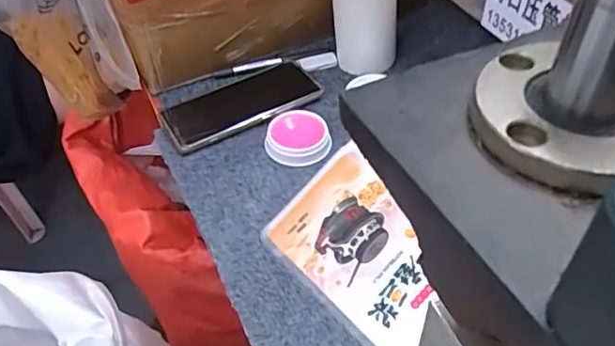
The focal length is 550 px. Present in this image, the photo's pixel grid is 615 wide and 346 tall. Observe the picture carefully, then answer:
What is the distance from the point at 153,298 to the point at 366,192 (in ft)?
1.580

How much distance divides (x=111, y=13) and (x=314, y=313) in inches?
14.04

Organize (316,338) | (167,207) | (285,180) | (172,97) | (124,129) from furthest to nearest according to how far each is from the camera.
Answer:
(124,129) > (167,207) > (172,97) > (285,180) > (316,338)

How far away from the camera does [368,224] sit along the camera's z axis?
429 millimetres

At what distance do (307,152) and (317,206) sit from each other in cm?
7.9

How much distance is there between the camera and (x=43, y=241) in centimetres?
133.9

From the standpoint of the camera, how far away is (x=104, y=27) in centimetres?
56.0

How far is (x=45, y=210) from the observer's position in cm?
128.7

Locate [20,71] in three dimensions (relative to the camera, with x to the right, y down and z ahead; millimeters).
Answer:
(-480, -168, 875)

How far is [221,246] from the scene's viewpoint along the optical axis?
0.446 meters

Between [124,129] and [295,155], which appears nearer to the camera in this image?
[295,155]

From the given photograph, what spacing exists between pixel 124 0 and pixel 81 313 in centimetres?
35.4

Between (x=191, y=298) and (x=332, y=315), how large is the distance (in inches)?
16.06

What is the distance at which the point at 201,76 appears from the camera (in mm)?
597

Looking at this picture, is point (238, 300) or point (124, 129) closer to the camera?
point (238, 300)

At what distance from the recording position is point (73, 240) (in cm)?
134.4

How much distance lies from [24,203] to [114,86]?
2.504ft

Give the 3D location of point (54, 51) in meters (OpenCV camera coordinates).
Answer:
(-0.304, -0.145, 0.632)

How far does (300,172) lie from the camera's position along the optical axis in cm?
50.1

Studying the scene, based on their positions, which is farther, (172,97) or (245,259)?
(172,97)

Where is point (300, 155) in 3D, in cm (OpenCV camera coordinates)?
(-0.8, -1.6, 50.7)

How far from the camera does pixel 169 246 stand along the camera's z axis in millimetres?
684

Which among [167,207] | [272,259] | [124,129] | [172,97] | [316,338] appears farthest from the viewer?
[124,129]
